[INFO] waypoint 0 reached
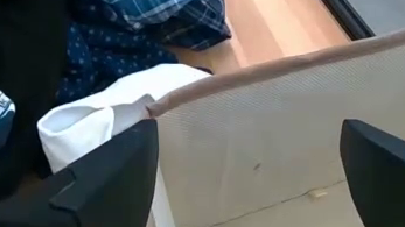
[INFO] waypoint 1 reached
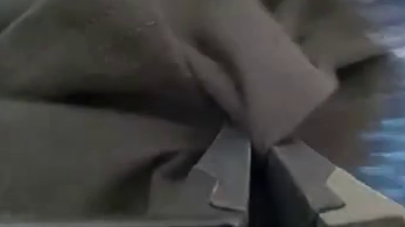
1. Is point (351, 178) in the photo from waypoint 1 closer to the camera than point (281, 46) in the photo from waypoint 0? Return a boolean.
true
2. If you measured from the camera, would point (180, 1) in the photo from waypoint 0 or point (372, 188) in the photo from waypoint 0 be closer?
point (372, 188) in the photo from waypoint 0
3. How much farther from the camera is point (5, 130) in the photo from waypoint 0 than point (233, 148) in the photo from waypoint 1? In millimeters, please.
222 mm
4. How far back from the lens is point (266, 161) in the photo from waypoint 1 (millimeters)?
about 88 mm
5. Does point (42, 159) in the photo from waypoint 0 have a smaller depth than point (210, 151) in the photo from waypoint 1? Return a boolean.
false
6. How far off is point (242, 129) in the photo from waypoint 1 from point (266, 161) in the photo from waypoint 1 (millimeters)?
about 12 mm
